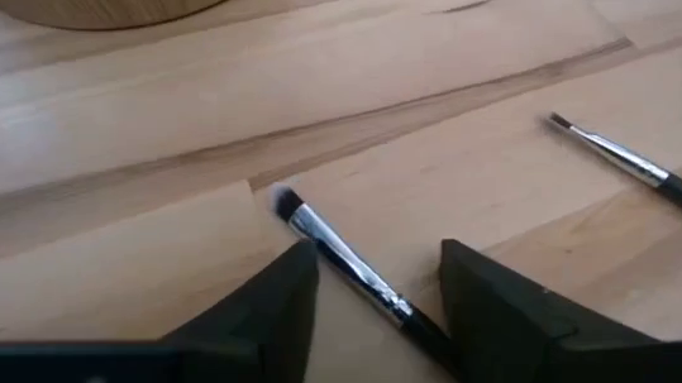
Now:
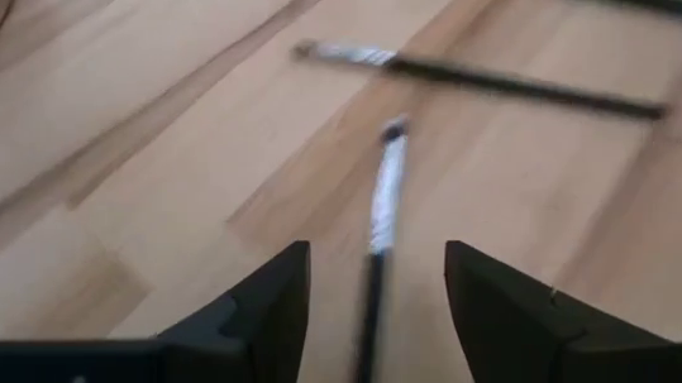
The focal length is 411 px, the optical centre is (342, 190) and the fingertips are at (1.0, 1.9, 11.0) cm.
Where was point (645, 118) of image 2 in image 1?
out of view
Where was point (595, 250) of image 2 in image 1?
out of view
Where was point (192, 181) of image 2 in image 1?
[383, 220]
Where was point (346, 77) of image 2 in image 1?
[599, 176]
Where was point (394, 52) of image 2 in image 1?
[666, 173]
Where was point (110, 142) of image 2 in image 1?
[311, 136]
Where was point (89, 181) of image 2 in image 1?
[278, 169]
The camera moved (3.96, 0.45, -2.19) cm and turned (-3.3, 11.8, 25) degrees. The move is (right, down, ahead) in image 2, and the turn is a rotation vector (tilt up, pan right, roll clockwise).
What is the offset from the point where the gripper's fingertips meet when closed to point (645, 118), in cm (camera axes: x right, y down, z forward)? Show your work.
In image 1: out of view, so can't triangulate
Depth by eye ~ 15.1 cm
Right of the camera ~ 11.3 cm
Down from the camera ~ -2.7 cm
Offset = (right, down, depth) - fingertips = (11.3, -2.7, 15.1) - (1.0, 1.9, 11.0) = (10.3, -4.6, 4.1) cm
Would the fingertips close on that exact spot? no
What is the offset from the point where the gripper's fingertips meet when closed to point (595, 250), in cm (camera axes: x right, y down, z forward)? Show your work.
In image 1: out of view, so can't triangulate
Depth by eye ~ 12.9 cm
Right of the camera = (x - centre x) * depth / focal length = (595 - 342) * 12.9 / 411 = 7.9 cm
Down from the camera = (y - centre y) * depth / focal length = (250 - 190) * 12.9 / 411 = 1.9 cm
Offset = (right, down, depth) - fingertips = (7.9, 1.9, 12.9) - (1.0, 1.9, 11.0) = (6.9, 0.0, 1.9) cm
Would the fingertips close on that exact spot? no
